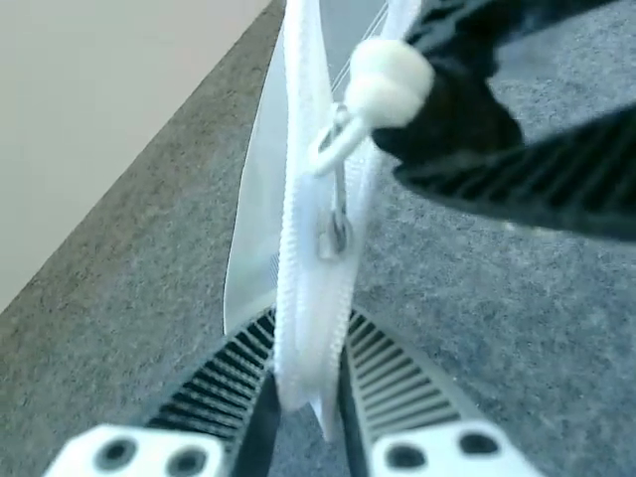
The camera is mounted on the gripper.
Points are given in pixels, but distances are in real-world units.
Question: Any idea how far the spot at (103, 368) is from the spot at (83, 221)? No need to be exact. Don't use digits.
Answer: sixteen centimetres

Question: Identify whichever of the spot at (340, 373) and the spot at (103, 368) lies farther from the camera.
Answer: the spot at (103, 368)

Question: How far back from the lens is the spot at (415, 60)? No need to be exact. Don't use digits.
Answer: eight centimetres

Question: Estimate how far from the lens the spot at (341, 342) is. No need to be exact. Don't use digits.
Answer: eleven centimetres

Question: Give me the direct distance from the spot at (160, 125) to the spot at (340, 373). No need to be exact. Don't use digits.
Answer: forty-two centimetres

Question: how far between the spot at (22, 410) and the spot at (415, 60)
No need to be exact. Don't use digits.
Answer: thirty-eight centimetres

Question: What distance separates the spot at (160, 125) from the camera? No need to be exact. Don't use digits.
Answer: forty-six centimetres

